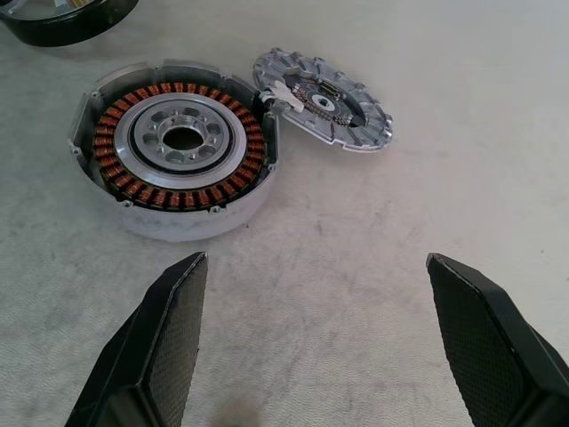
the lid to the housing dist (centimeters)	9.4
the housing grasp width (centimeters)	8.8
the housing depth (from camera) (centimeters)	16.5
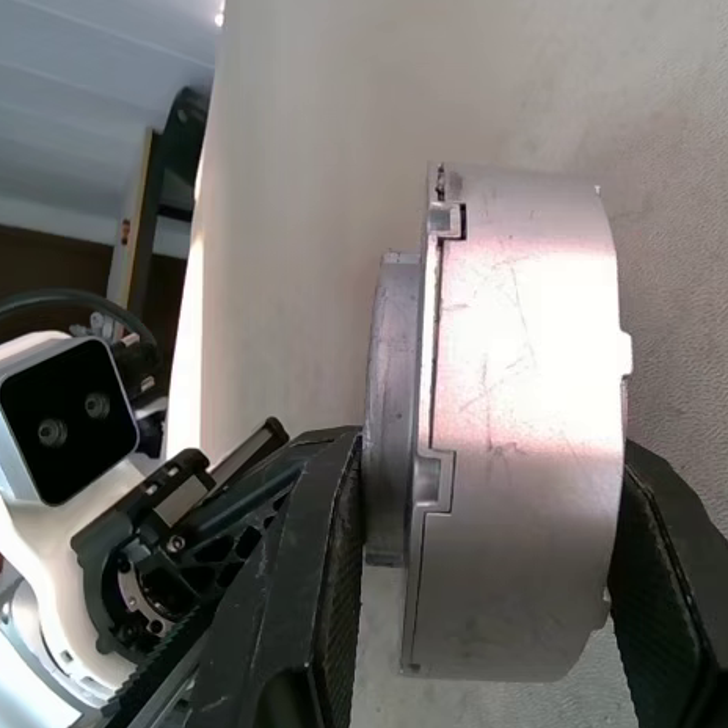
the motor housing grasp width (centimeters)	3.6
the motor housing depth (from camera) (centimeters)	7.6
